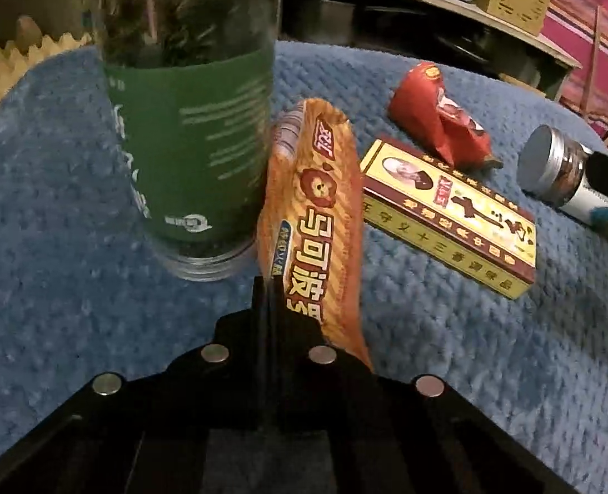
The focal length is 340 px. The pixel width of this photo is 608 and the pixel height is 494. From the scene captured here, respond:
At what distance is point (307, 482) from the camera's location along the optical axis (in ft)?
0.353

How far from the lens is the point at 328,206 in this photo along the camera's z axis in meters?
0.155

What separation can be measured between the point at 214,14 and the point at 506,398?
0.195 metres

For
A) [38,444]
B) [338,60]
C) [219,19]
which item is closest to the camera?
[38,444]

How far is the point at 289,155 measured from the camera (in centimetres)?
14.1

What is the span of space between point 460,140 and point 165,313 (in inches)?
7.94

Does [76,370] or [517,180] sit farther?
[517,180]

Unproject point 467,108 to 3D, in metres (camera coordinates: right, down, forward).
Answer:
(0.155, -0.122, 0.276)

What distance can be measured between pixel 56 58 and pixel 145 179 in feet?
0.909

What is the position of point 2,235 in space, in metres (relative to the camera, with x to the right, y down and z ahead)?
(-0.161, 0.000, 0.132)

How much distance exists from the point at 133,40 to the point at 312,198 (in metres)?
0.101

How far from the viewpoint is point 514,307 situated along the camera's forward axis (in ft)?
0.559

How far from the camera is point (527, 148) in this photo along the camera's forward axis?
0.243 metres

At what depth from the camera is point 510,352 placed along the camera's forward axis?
6.02 inches

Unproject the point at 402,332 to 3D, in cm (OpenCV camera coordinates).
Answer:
(4.6, 4.0, 15.3)

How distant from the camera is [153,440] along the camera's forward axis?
55 mm

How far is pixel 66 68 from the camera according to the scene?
22.5 centimetres

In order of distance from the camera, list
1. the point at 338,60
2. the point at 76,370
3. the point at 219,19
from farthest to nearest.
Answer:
the point at 338,60, the point at 76,370, the point at 219,19

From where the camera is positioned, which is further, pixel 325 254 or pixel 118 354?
pixel 325 254

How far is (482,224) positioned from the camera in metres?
0.174

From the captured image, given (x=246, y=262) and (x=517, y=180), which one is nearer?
(x=246, y=262)

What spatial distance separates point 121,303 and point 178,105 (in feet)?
0.307

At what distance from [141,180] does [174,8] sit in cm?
6.1
